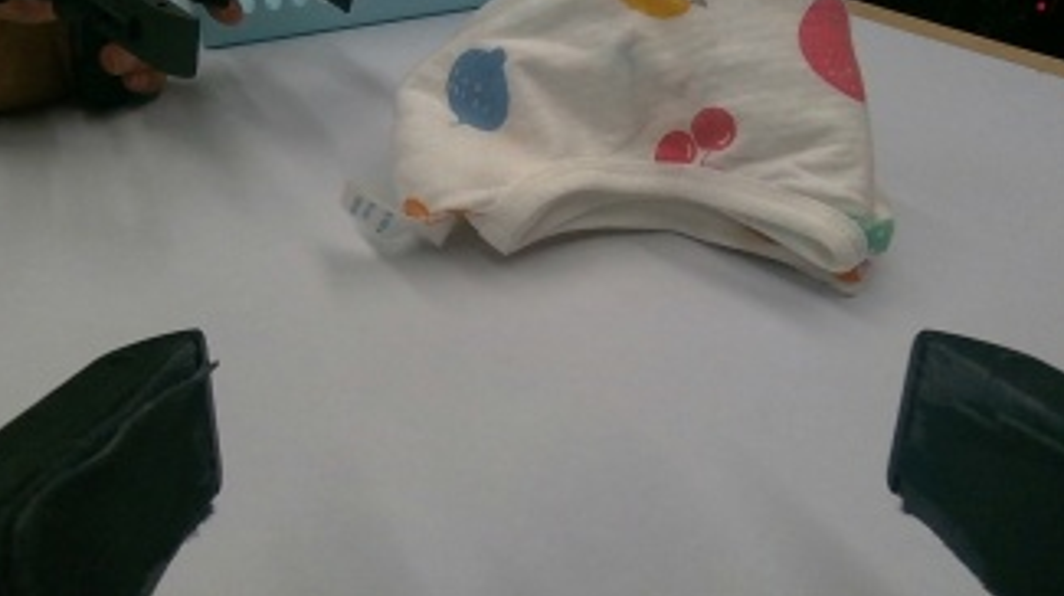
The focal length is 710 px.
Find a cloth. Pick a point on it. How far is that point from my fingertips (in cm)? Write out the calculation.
Where the fingertips would meet: at (549, 348), depth ≈ 11.2 cm
Cloth: at (653, 112), depth ≈ 23.4 cm
Ahead = object depth - fingertip depth = 23.4 - 11.2 = 12.2 cm
Right of the fingertips ≈ 4.4 cm
Down from the fingertips ≈ -7.0 cm
Total distance = √(ahead² + right² + down²) = √(12.2² + 4.4² + (-7.0)²) = 14.7 cm
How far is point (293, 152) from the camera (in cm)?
29.9
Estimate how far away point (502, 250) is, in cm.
22.9
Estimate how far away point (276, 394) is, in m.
0.189
